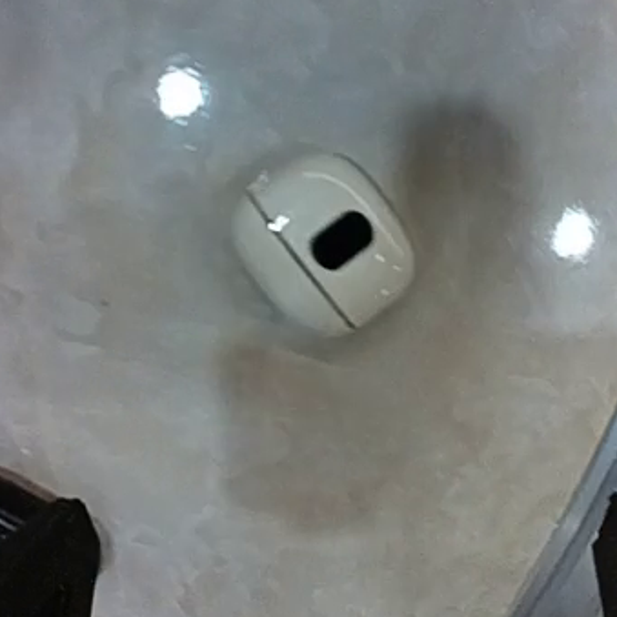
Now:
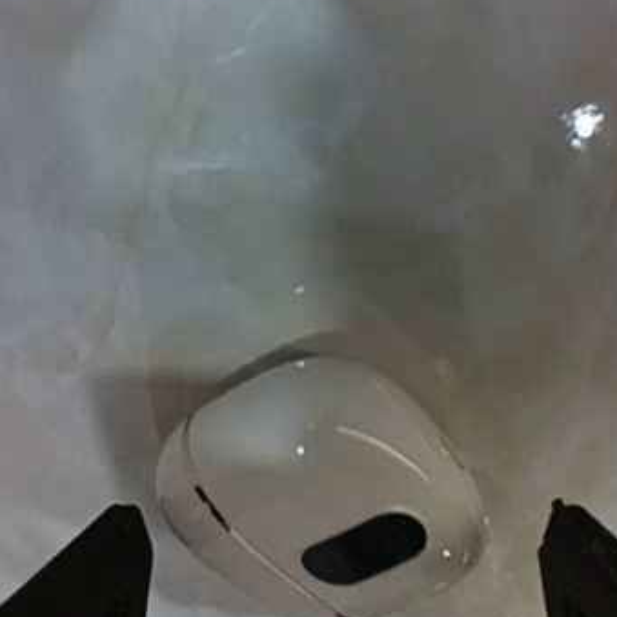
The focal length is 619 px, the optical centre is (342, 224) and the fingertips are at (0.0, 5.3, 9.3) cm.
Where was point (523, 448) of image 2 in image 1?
[436, 235]
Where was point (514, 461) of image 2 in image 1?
[431, 244]
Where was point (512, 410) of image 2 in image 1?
[423, 203]
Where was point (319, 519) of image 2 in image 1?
[317, 216]
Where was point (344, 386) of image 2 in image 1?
[328, 160]
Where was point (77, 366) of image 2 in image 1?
[186, 187]
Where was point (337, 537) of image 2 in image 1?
[328, 228]
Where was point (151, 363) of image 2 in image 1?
[228, 178]
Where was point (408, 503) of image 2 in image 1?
[362, 208]
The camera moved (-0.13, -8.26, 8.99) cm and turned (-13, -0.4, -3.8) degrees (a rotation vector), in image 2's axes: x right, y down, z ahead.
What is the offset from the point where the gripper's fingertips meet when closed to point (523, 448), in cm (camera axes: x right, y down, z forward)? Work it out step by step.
Match in image 1: (436, 235)
Lens distortion: large, but it has little effect on this depth
Corrected for the turn = (436, 235) rotated by (13, 0.4, 3.8) degrees = (446, 99)
Shift in y = 99 - 448 = -349 px
Pixels from centre = 99 - 224 = -125 px
Depth = (focal length * move down - pixels from centre * move ahead) / shift = (619 * (-8.26) - (-125) * 8.99) / (-349) = (-5112.94 - (-1123.75)) / (-349) = -3989.19 / (-349) = 11.4 cm
Right of the camera ≈ 3.6 cm
Down from the camera ≈ 4.5 cm
From the fingertips = (right, down, depth) - fingertips = (3.6, 4.5, 11.4) - (0.0, 5.3, 9.3) = (3.6, -0.8, 2.1) cm
Between the fingers? no
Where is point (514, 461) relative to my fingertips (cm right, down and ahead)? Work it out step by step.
Match in image 1: (431, 244)
Lens distortion: large, but it has little effect on this depth
Corrected for the turn = (431, 244) rotated by (13, 0.4, 3.8) degrees = (440, 108)
Shift in y = 108 - 461 = -353 px
Pixels from centre = 108 - 224 = -116 px
Depth = (focal length * move down - pixels from centre * move ahead) / shift = (619 * (-8.26) - (-116) * 8.99) / (-353) = (-5112.94 - (-1042.84)) / (-353) = -4070.1 / (-353) = 11.5 cm
Right of the camera ≈ 3.5 cm
Down from the camera ≈ 4.8 cm
From the fingertips = (right, down, depth) - fingertips = (3.5, 4.8, 11.5) - (0.0, 5.3, 9.3) = (3.5, -0.5, 2.2) cm
Between the fingers? no
